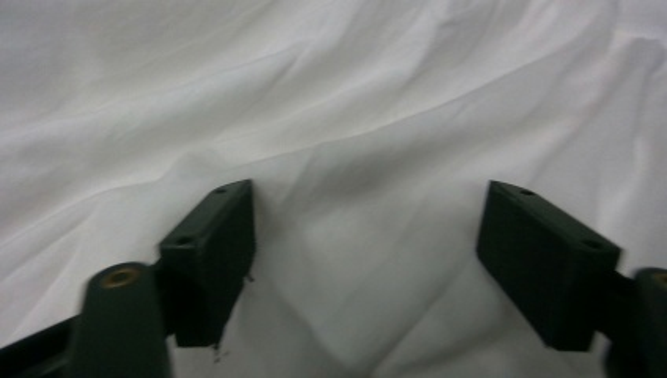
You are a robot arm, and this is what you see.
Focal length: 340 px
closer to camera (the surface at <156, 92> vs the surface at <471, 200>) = surface at <471, 200>
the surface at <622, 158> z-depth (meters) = 0.126
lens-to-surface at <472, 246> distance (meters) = 0.106
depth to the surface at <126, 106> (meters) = 0.143
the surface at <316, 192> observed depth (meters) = 0.130
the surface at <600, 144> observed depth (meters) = 0.130
